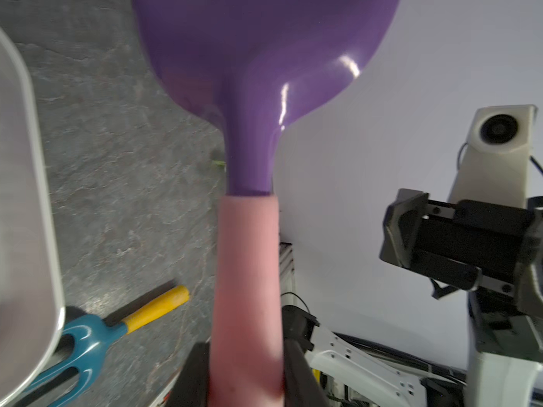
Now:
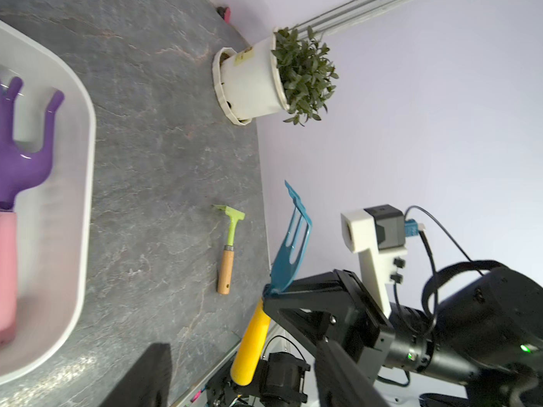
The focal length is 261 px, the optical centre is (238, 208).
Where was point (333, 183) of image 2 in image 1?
[350, 124]
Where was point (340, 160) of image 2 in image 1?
[359, 95]
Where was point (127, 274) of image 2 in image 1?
[115, 255]
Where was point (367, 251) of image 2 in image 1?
moved
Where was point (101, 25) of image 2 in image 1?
out of view
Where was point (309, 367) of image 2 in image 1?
[315, 326]
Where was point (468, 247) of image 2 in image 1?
hidden
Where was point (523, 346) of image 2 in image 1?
moved
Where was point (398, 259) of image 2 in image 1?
moved
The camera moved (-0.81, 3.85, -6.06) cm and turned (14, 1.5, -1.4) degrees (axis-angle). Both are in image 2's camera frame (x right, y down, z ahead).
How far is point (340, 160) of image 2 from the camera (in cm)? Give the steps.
Same point in image 1: (359, 95)
Lens distortion: small, but non-square pixels can throw off triangulation
Depth by eye ~ 71.5 cm
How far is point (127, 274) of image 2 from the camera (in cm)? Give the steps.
Same point in image 1: (115, 255)
Lens distortion: small
With the camera's turn undone = (115, 255) rotated by (-14, -1.5, 1.4) degrees = (94, 323)
Shift in y = 323 - 274 = 49 px
Pixels from centre = 323 - 208 = 115 px
Depth = (focal length * move down - pixels from centre * move ahead) / shift = (261 * 3.85 - 115 * (-6.06)) / 49 = (1004.85 - (-696.9)) / 49 = 1701.75 / 49 = 34.7 cm
